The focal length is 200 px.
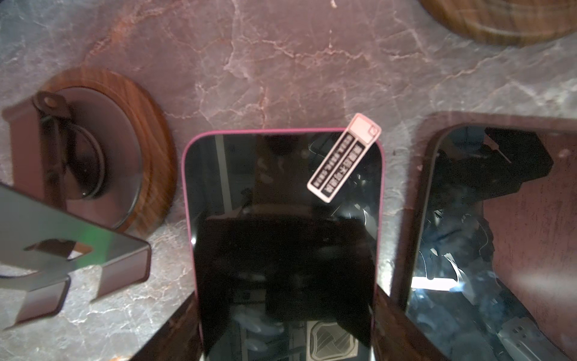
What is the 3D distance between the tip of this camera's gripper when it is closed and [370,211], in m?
0.054

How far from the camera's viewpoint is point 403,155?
91 mm

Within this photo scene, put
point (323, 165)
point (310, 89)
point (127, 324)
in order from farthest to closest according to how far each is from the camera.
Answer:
1. point (127, 324)
2. point (310, 89)
3. point (323, 165)

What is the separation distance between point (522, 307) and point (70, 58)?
24.3cm

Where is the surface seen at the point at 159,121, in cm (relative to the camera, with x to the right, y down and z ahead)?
(-6.4, -2.7, 10.2)

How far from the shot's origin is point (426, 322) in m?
0.088

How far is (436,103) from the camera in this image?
0.287 ft

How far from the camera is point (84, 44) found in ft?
0.359

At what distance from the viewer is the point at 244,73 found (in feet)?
0.323

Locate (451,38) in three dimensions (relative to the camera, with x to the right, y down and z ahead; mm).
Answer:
(69, -55, 85)

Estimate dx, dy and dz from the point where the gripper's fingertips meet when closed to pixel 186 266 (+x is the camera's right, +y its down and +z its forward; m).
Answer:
(-0.053, -0.007, 0.016)

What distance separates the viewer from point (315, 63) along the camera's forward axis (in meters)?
0.093

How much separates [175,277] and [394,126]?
133 millimetres

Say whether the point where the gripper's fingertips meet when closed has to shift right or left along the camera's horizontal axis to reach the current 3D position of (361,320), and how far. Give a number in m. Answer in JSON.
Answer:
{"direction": "right", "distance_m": 0.031}

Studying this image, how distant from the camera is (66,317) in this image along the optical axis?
4.92 inches

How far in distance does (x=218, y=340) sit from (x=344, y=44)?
0.131 metres

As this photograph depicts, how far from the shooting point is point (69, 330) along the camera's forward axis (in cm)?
12.5

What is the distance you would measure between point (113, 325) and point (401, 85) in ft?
0.645

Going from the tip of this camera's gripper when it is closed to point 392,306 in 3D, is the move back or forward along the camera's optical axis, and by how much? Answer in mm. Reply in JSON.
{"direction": "back", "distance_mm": 17}

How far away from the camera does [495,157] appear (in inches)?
3.12

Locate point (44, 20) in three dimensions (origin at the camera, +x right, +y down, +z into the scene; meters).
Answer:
(-0.133, -0.082, 0.112)

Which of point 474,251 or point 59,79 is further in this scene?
point 59,79

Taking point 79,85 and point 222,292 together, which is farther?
point 79,85

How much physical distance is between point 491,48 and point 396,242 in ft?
0.279

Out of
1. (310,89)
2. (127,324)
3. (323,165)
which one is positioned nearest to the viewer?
(323,165)

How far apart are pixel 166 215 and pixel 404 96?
0.425 feet
